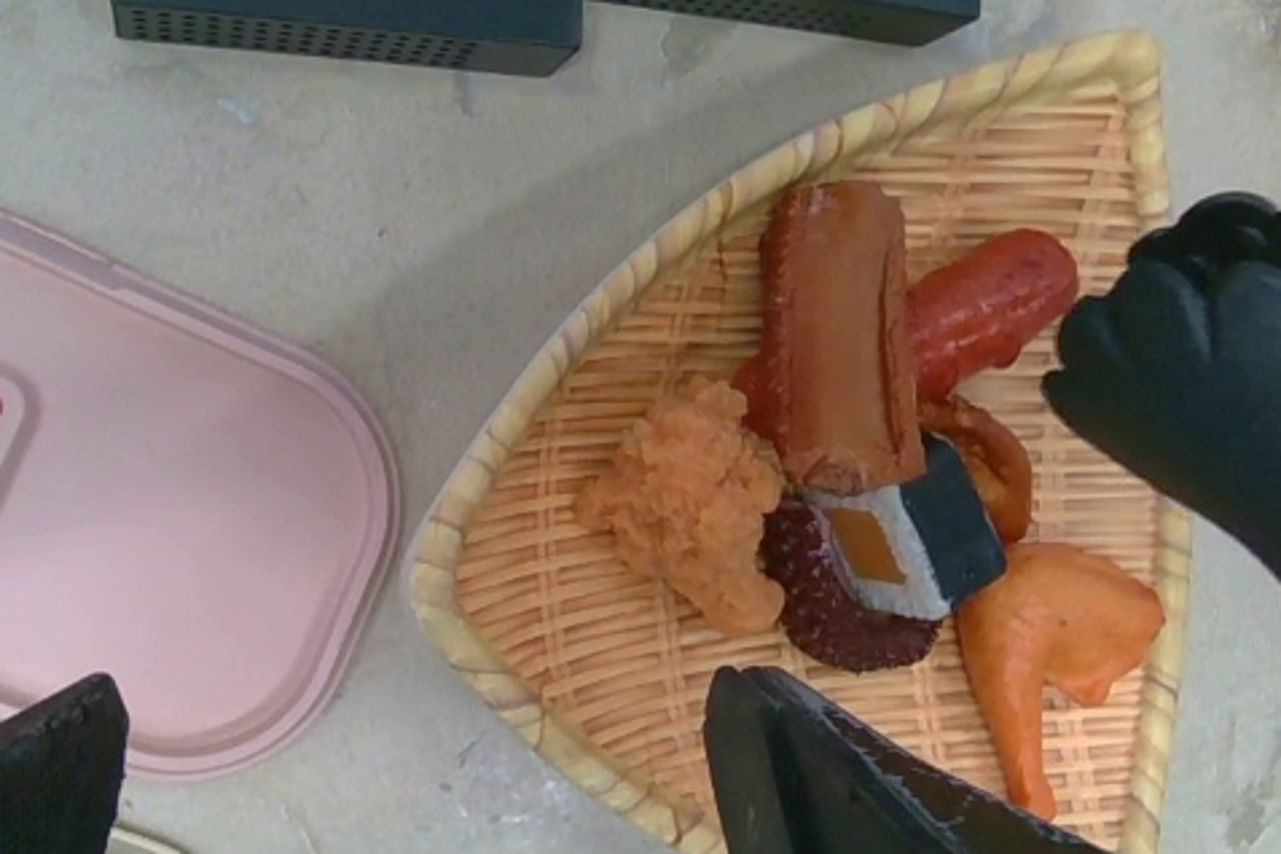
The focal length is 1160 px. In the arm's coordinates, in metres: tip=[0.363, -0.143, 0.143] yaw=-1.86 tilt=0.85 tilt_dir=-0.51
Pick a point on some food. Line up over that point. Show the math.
Food: pixel (683, 498)
Going straight down, the gripper lands at: (328, 588)
Gap right in the image ≈ 0.067 m
Gap up in the image ≈ 0.022 m
Image right, in the arm's axes = (cos(yaw), sin(yaw)) = (cos(-1.86), sin(-1.86)) = (-0.285, -0.958)
Image up, in the arm's axes = (-sin(yaw), cos(yaw)) = (0.958, -0.285)
Move = gap right × image right + gap up × image up = 0.067 × (-0.285, -0.958) + 0.022 × (0.958, -0.285) = (0.002, -0.070) m
Target = tip + move = (0.363, -0.143) + (0.002, -0.070) = (0.365, -0.213) m
Length of the move = √(0.002² + (-0.070)²) = 0.070 m
Already lined up (within 0.02 m)? 0.070 ≥ 0.02, so no
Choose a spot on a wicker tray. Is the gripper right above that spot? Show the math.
Wicker tray: pixel (1005, 149)
Going straight down, the gripper lands at: (328, 588)
Gap right in the image ≈ 0.162 m
Gap up in the image ≈ 0.108 m
Image right, in the arm's axes = (cos(yaw), sin(yaw)) = (cos(-1.86), sin(-1.86)) = (-0.285, -0.958)
Image up, in the arm's axes = (-sin(yaw), cos(yaw)) = (0.958, -0.285)
Move = gap right × image right + gap up × image up = 0.162 × (-0.285, -0.958) + 0.108 × (0.958, -0.285) = (0.057, -0.186) m
Target = tip + move = (0.363, -0.143) + (0.057, -0.186) = (0.420, -0.329) m
Length of the move = √(0.057² + (-0.186)²) = 0.195 m
Lined up (within 0.02 m)? 0.195 ≥ 0.02, so no
